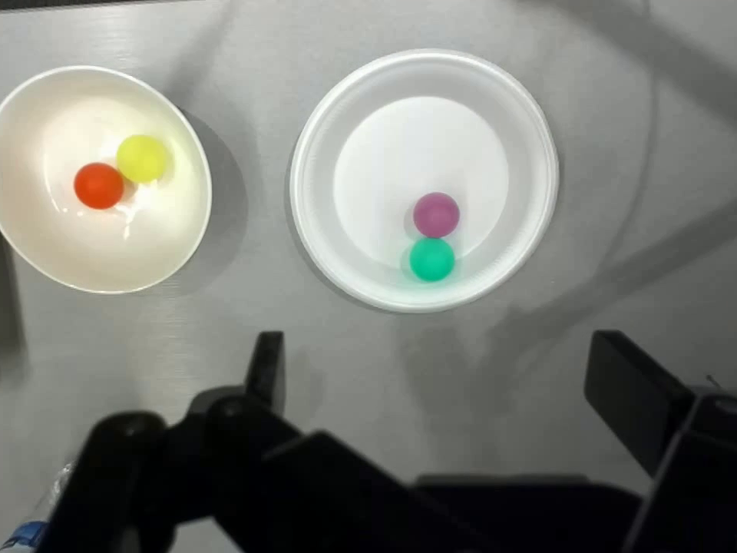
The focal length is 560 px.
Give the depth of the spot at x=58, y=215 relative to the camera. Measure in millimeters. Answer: Around 473 millimeters.
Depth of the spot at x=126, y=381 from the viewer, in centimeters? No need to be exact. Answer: I'd say 56 centimeters.
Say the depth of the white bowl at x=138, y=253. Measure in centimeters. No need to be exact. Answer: 49 centimeters or so.
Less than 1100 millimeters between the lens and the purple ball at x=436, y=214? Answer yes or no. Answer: Yes
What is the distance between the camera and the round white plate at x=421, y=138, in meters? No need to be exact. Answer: Its depth is about 0.49 meters.
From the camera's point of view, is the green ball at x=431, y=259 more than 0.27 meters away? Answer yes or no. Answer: Yes
